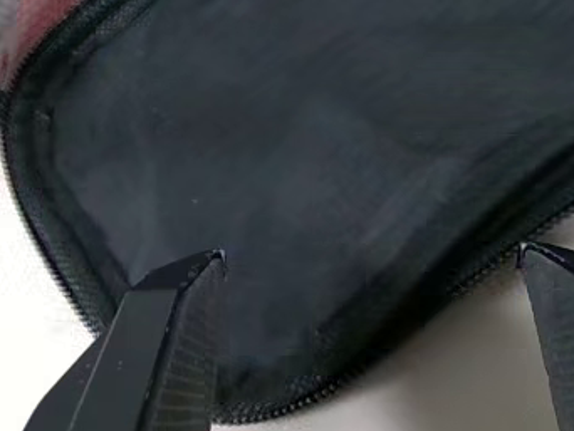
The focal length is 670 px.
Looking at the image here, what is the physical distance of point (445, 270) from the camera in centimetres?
11.5

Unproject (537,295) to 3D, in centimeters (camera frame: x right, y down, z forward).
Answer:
(3.7, 1.2, 9.7)

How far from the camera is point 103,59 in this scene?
0.185 metres

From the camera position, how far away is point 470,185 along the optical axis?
11.9 centimetres

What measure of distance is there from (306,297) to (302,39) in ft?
0.212

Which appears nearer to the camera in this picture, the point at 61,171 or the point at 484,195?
the point at 484,195

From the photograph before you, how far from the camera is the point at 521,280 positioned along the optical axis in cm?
11.1

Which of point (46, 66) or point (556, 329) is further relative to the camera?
point (46, 66)

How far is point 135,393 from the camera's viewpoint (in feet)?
0.218

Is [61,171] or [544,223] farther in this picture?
[61,171]

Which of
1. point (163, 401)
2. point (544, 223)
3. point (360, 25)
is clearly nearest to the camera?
point (163, 401)

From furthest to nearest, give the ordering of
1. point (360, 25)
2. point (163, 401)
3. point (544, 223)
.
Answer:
point (360, 25)
point (544, 223)
point (163, 401)

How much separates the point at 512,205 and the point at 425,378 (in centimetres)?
3.3

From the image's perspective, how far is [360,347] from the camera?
0.382 ft

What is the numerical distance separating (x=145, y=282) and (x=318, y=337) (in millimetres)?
45

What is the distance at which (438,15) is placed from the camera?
0.475 feet

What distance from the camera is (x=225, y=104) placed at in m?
0.158

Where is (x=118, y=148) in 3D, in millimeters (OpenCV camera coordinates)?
(-42, -17, 167)

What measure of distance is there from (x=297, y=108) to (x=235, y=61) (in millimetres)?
28

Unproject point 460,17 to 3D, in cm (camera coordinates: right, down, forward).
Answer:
(3.8, -4.3, 14.2)

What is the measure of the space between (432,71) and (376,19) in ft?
0.073

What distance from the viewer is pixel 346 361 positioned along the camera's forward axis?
0.116 m
